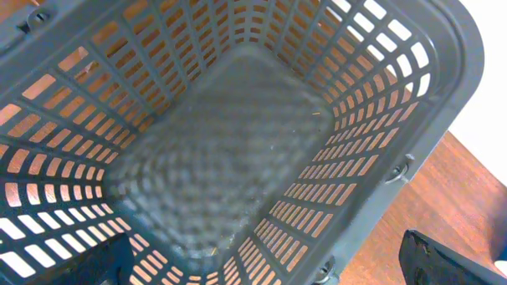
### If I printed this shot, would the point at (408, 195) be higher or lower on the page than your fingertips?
higher

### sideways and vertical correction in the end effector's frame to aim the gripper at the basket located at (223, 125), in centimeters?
left: 7.8 centimeters; down: 9.3 centimeters

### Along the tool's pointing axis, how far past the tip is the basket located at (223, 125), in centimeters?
~36.5 centimeters

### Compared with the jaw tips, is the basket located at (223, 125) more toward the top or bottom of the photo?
top

